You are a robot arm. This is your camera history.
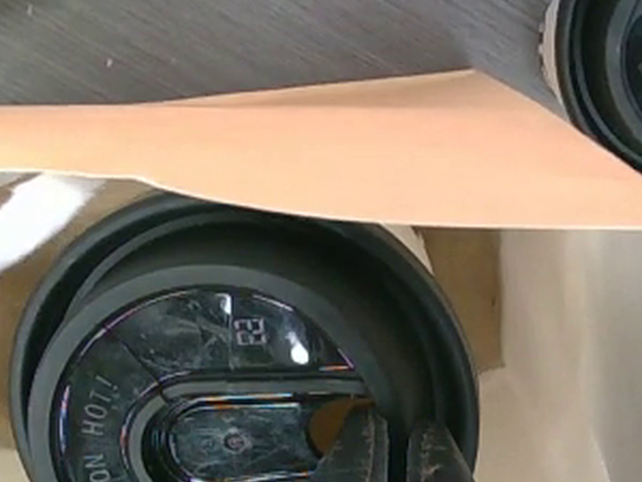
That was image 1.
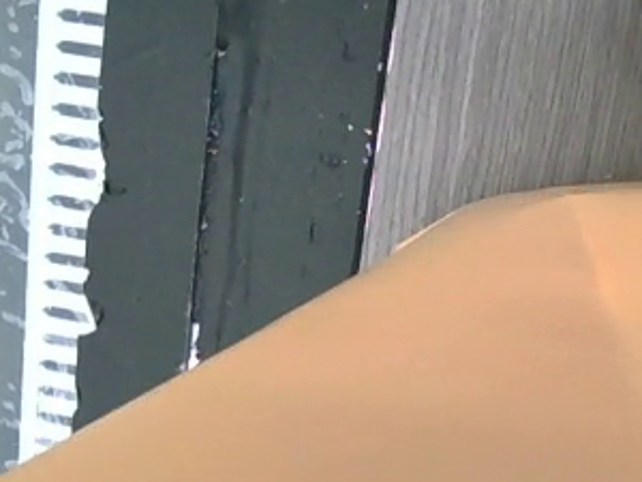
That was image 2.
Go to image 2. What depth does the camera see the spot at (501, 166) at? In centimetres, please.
around 29.7 centimetres

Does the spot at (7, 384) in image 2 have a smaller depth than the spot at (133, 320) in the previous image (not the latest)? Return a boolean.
false

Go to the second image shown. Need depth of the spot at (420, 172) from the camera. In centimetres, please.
around 30.4 centimetres

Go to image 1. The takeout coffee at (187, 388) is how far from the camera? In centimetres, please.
around 14.4 centimetres

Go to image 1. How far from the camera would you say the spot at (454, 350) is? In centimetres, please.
around 14.8 centimetres

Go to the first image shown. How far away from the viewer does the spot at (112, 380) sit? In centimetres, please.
around 14.7 centimetres

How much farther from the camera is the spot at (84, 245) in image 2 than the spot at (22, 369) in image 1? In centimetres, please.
17.9 centimetres

